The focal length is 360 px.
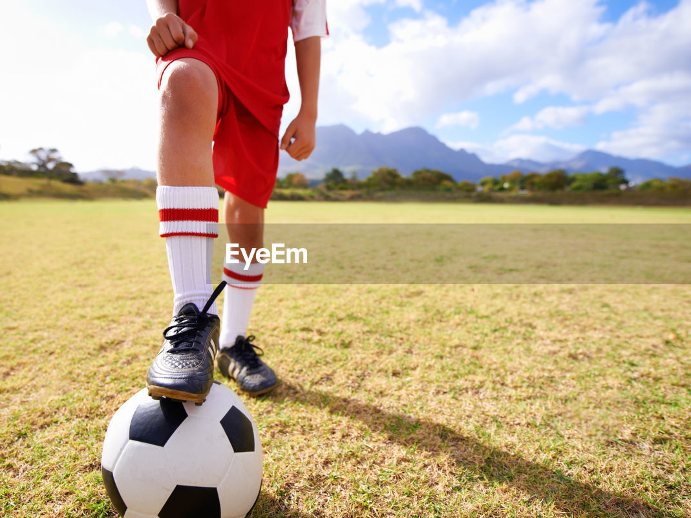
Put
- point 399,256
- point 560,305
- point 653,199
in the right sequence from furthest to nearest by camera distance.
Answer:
point 653,199 → point 399,256 → point 560,305

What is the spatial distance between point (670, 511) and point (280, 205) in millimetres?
25970

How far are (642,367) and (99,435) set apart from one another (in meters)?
2.67

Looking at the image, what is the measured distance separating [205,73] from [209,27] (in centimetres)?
31

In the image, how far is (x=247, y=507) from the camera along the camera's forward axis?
100 centimetres

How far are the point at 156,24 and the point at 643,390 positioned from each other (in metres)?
2.58

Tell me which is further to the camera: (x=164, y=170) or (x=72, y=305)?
(x=72, y=305)

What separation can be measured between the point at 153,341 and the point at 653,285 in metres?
4.94

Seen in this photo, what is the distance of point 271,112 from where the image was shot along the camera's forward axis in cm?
150

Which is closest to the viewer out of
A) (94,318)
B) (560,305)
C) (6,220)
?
(94,318)

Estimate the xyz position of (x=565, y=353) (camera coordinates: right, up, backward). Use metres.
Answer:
(1.31, -0.57, -2.23)

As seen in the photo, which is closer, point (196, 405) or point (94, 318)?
point (196, 405)

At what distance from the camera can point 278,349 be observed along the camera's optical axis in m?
2.11

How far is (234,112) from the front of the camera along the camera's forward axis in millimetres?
1355

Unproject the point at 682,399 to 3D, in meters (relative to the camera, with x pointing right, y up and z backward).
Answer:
(1.55, -0.65, -1.74)

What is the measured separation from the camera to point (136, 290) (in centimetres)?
327

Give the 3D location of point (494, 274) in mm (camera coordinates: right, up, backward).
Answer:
(1776, -187, -4415)

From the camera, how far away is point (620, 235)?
9.75m

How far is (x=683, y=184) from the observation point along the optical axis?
62.3m

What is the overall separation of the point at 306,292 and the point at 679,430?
2587 millimetres

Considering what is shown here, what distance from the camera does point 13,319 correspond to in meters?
2.48

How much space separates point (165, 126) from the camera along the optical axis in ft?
3.40

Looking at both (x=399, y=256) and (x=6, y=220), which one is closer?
(x=399, y=256)
